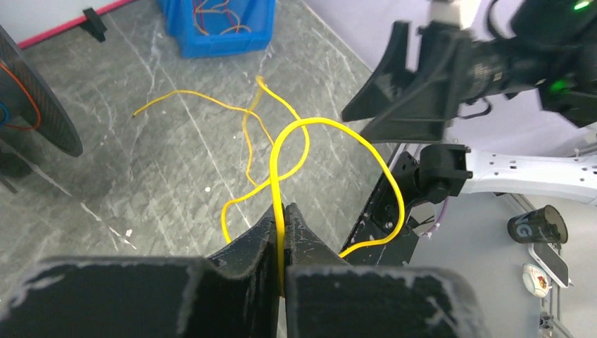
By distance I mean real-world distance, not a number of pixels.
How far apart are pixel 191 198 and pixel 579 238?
1128mm

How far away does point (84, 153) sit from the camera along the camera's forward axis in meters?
0.375

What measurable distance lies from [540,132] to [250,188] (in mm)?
661

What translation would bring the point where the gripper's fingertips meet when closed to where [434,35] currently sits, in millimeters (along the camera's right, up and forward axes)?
(136, 146, 138)

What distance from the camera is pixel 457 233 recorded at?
0.646 m

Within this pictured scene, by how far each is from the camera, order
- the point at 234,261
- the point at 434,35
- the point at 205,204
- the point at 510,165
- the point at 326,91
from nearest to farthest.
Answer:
the point at 234,261, the point at 434,35, the point at 205,204, the point at 510,165, the point at 326,91

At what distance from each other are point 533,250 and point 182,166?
842mm

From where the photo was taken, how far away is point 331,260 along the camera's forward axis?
0.254 ft

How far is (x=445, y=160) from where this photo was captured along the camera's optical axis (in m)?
0.487

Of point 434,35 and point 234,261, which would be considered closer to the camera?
point 234,261

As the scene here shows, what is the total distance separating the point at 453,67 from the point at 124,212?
1.292 feet

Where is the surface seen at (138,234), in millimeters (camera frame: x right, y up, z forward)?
(-196, -79, 371)

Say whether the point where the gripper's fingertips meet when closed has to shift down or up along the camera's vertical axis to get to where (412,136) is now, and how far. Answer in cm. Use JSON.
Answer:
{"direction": "up", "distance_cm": 5.2}

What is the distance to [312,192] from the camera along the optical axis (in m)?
0.515

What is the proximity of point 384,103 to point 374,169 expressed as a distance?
0.897 ft

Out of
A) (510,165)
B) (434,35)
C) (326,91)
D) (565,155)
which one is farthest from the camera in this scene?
(565,155)

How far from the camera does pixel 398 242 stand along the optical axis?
21.97 inches

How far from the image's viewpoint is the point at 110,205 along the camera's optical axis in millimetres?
368

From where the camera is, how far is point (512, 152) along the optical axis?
737 mm

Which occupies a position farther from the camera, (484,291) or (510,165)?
(484,291)

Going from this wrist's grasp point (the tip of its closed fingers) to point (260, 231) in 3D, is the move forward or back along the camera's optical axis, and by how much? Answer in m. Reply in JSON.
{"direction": "back", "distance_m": 0.047}

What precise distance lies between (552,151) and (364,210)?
495mm

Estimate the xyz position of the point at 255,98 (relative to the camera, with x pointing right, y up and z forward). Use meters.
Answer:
(-0.074, 0.125, 0.529)

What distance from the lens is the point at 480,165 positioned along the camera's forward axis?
46.8 cm

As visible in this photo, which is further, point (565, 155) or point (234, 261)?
point (565, 155)

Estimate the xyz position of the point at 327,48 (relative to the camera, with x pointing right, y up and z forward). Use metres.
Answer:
(0.066, 0.270, 0.672)

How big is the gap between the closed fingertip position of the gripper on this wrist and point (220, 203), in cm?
30.4
